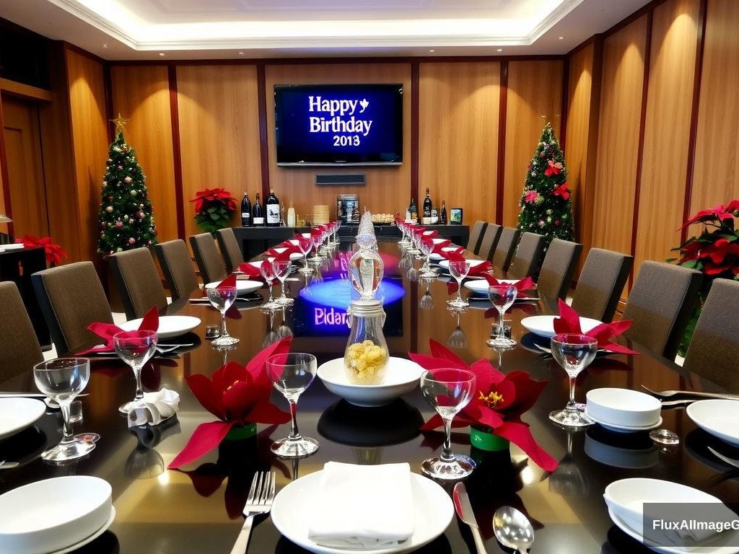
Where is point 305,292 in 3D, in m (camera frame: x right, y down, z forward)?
(-0.26, 0.06, 2.25)

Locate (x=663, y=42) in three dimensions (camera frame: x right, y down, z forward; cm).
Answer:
(233, -186, 447)

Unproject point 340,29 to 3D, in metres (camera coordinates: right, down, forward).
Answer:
(-0.31, -2.63, 5.92)

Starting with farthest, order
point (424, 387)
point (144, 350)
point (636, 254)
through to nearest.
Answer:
point (636, 254) > point (144, 350) > point (424, 387)

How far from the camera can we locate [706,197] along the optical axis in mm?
3982

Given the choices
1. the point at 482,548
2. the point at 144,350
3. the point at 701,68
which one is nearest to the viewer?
the point at 482,548

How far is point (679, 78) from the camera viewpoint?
428 centimetres

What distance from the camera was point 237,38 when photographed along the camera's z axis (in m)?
5.78

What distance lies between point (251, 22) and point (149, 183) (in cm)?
215

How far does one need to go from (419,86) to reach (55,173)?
3.97 m

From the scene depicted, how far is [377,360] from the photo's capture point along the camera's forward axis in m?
1.02

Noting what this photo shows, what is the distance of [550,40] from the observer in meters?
5.66

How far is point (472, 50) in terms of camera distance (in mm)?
5986

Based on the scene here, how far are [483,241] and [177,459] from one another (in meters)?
4.11

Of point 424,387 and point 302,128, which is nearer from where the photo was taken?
point 424,387

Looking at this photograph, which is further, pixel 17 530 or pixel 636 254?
pixel 636 254

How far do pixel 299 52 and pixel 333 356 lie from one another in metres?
5.38

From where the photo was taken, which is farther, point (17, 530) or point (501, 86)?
point (501, 86)

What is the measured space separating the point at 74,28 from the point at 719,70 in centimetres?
518

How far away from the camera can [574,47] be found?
19.6 feet

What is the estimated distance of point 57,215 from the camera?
5634 millimetres

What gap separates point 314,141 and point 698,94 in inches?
150

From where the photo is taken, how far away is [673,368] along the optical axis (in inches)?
51.2
